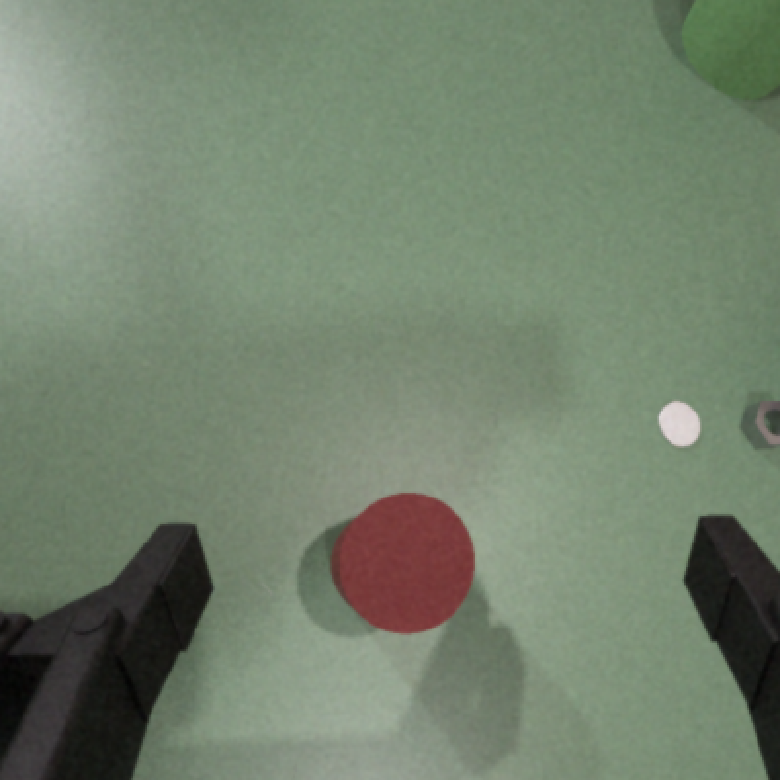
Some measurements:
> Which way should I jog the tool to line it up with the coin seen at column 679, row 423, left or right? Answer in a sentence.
To bring the tool in line with the coin seen at column 679, row 423, nudge it right.
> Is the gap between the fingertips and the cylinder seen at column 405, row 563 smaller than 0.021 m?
No.
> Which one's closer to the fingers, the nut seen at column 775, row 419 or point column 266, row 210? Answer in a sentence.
Looking at the nut seen at column 775, row 419 and point column 266, row 210, the one closer to the robot's fingers is point column 266, row 210.
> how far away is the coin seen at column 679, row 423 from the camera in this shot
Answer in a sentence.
From the look of it, the coin seen at column 679, row 423 is 0.260 m from the camera.
